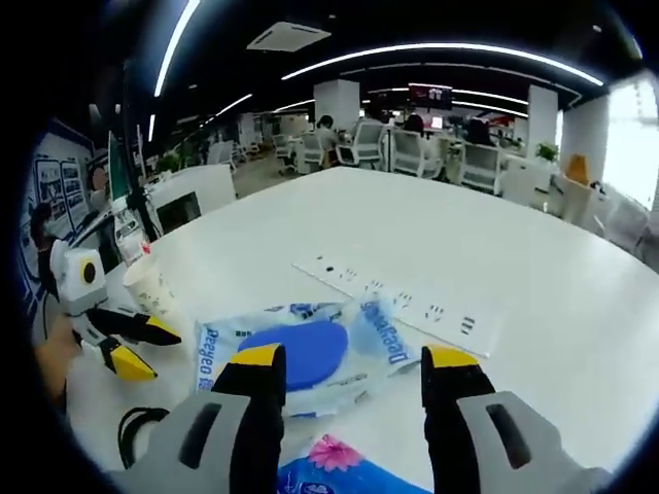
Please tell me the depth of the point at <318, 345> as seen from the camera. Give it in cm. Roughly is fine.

Roughly 19 centimetres from the viewpoint.

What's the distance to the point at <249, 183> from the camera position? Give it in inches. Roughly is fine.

I'd say 139 inches.

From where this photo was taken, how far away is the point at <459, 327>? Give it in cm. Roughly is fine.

Roughly 21 centimetres.

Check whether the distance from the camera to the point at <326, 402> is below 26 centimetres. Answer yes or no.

Yes

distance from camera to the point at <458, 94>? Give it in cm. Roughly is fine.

Around 340 centimetres.

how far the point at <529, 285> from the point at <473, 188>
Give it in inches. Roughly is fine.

Just about 80 inches.

